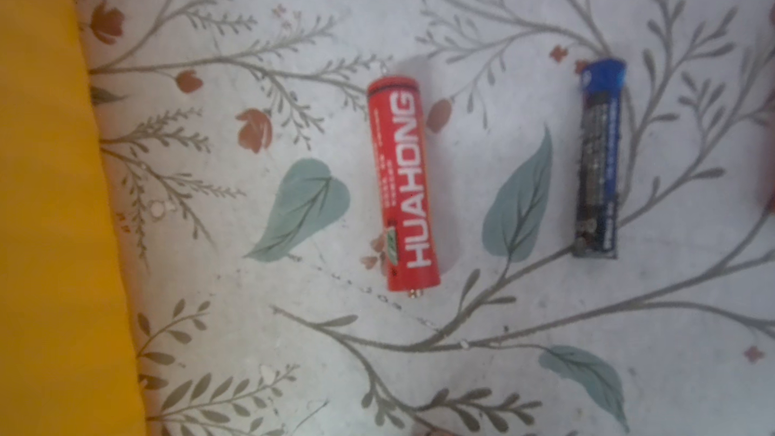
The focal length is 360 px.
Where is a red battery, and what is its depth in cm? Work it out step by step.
Pixel: (394, 98)
Opposite edges: (379, 188), (426, 183)
Apparent size = √((426 − 379)² + (188 − 183)²) = 47 px
Actual size ≈ 1.1 cm
Depth = focal length × actual size / apparent size = 360 × 1.1 / 47 = 8.4 cm
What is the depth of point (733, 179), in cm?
8.9
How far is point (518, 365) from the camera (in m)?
0.10
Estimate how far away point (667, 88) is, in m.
0.09
